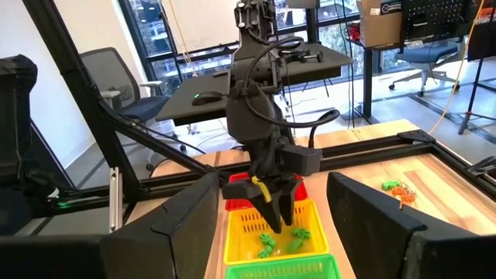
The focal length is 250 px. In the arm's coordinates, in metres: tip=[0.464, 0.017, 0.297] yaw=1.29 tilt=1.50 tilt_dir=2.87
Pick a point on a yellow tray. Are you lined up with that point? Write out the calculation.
Yellow tray: at (242, 232)
Spot straight below the gripper: below the image
Error right in the image ≈ -0.081 m
Error up in the image ≈ 0.257 m
Image right, in the arm's axes = (cos(yaw), sin(yaw)) = (cos(1.29), sin(1.29)) = (0.277, 0.961)
Image up, in the arm's axes = (-sin(yaw), cos(yaw)) = (-0.961, 0.277)
Move = error right * image right + error up * image up = -0.081 * (0.277, 0.961) + 0.257 * (-0.961, 0.277) = (-0.269, -0.007) m
New position = tip + move = (0.464, 0.017) + (-0.269, -0.007) = (0.195, 0.010) m
Length of the move = sqrt((-0.269)^2 + (-0.007)^2) = 0.269 m
Lined up (within 0.02 m)? 0.269 >= 0.02, so no
